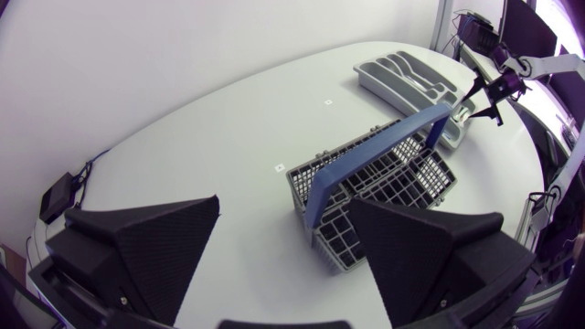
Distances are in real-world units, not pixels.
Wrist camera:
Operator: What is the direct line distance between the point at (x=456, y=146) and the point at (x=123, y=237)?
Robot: 547 millimeters.
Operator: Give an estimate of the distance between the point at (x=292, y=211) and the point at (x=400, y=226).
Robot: 308 millimeters.
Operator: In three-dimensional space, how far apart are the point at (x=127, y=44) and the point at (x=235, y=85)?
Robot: 369 millimeters.
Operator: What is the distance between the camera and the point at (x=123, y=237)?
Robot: 41 millimeters.
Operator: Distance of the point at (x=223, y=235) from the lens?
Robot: 338 millimeters.
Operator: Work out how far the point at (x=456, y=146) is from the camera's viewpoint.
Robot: 358 millimeters.
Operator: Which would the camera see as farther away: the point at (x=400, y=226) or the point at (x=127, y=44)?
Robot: The point at (x=127, y=44).
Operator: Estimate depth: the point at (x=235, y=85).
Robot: 632 millimeters.
